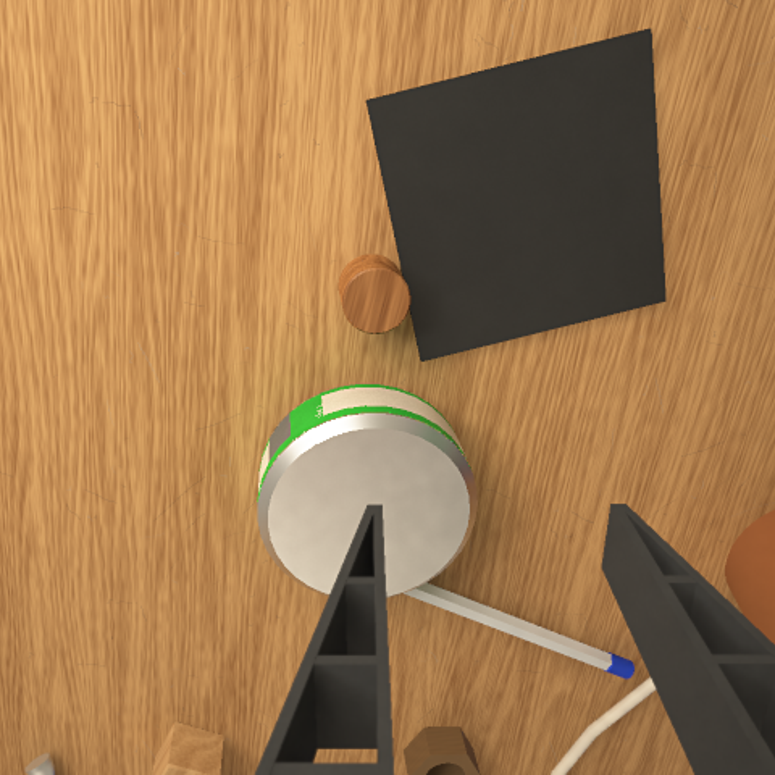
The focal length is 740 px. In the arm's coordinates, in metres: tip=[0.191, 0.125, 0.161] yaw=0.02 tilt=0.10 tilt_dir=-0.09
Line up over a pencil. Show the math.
Pencil: pixel (523, 630)
Spot straight below the gripper: (393, 304)
Error right in the picture: about 0.065 m
Error up in the picture: about -0.164 m
Picture right, in the arm's axes = (cos(yaw), sin(yaw)) = (cos(0.02), sin(0.02)) = (1.000, 0.020)
Picture up, in the arm's axes = (-sin(yaw), cos(yaw)) = (-0.020, 1.000)
Move = error right * picture right + error up * picture up = 0.065 * (1.000, 0.020) + (-0.164) * (-0.020, 1.000) = (0.068, -0.163) m
Target = tip + move = (0.191, 0.125) + (0.068, -0.163) = (0.259, -0.038) m
Distance to move = sqrt(0.068^2 + (-0.163)^2) = 0.177 m
Lined up before moving (within 0.02 m)? 0.177 >= 0.02, so no
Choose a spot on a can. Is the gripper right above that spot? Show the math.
Can: pixel (357, 469)
Spot straight below the gripper: (393, 304)
Error right in the picture: about -0.014 m
Error up in the picture: about -0.058 m
Picture right, in the arm's axes = (cos(yaw), sin(yaw)) = (cos(0.02), sin(0.02)) = (1.000, 0.020)
Picture up, in the arm's axes = (-sin(yaw), cos(yaw)) = (-0.020, 1.000)
Move = error right * picture right + error up * picture up = -0.014 * (1.000, 0.020) + (-0.058) * (-0.020, 1.000) = (-0.013, -0.058) m
Target = tip + move = (0.191, 0.125) + (-0.013, -0.058) = (0.178, 0.067) m
Distance to move = sqrt((-0.013)^2 + (-0.058)^2) = 0.059 m
Lined up (within 0.02 m)? 0.059 >= 0.02, so no
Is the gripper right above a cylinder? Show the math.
Cylinder: pixel (373, 294)
Spot straight below the gripper: (393, 304)
Error right in the picture: about -0.007 m
Error up in the picture: about 0.004 m
Picture right, in the arm's axes = (cos(yaw), sin(yaw)) = (cos(0.02), sin(0.02)) = (1.000, 0.020)
Picture up, in the arm's axes = (-sin(yaw), cos(yaw)) = (-0.020, 1.000)
Move = error right * picture right + error up * picture up = -0.007 * (1.000, 0.020) + 0.004 * (-0.020, 1.000) = (-0.007, 0.004) m
Target = tip + move = (0.191, 0.125) + (-0.007, 0.004) = (0.184, 0.129) m
Distance to move = sqrt((-0.007)^2 + 0.004^2) = 0.008 m
Lined up (within 0.02 m)? 0.008 < 0.02, so yes
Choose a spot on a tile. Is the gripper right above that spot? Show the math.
Tile: pixel (525, 194)
Spot straight below the gripper: (393, 304)
Error right in the picture: about 0.051 m
Error up in the picture: about 0.034 m
Picture right, in the arm's axes = (cos(yaw), sin(yaw)) = (cos(0.02), sin(0.02)) = (1.000, 0.020)
Picture up, in the arm's axes = (-sin(yaw), cos(yaw)) = (-0.020, 1.000)
Move = error right * picture right + error up * picture up = 0.051 * (1.000, 0.020) + 0.034 * (-0.020, 1.000) = (0.050, 0.035) m
Target = tip + move = (0.191, 0.125) + (0.050, 0.035) = (0.241, 0.160) m
Distance to move = sqrt(0.050^2 + 0.035^2) = 0.061 m
Lined up (within 0.02 m)? 0.061 >= 0.02, so no
